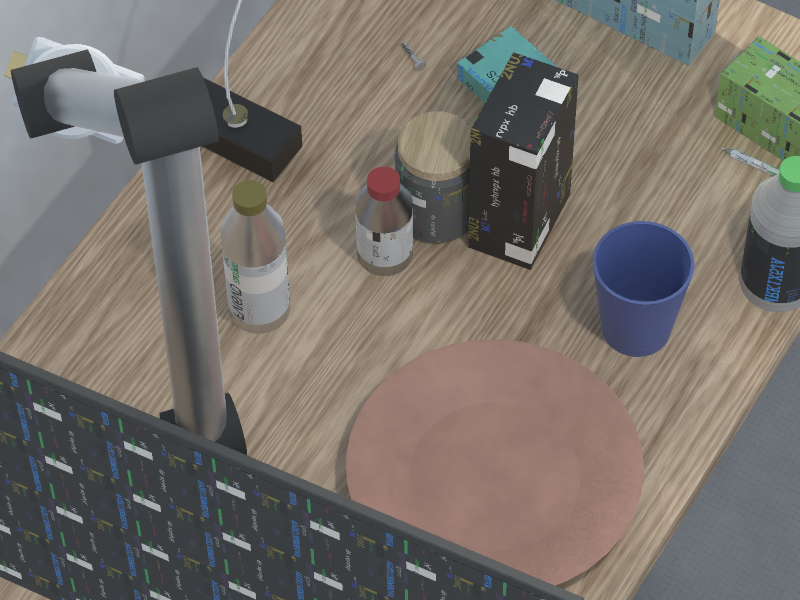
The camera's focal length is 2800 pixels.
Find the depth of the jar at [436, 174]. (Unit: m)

Measured from the camera, the jar at [436, 174] is 2.55m away.

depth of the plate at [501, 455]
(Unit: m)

From the viewpoint of this photo, the plate at [501, 455] is 2.51m away.

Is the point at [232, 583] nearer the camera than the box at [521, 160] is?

yes

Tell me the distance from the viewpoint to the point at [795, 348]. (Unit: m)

The camera depth at the point at [795, 348] is 3.70m.

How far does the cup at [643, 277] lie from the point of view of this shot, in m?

Judging by eye, the cup at [643, 277] is 2.58m from the camera.

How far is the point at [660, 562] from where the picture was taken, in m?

The picture puts the point at [660, 562] at a depth of 3.52m.

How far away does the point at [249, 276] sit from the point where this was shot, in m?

From the viewpoint of this photo, the point at [249, 276] is 2.51m away.

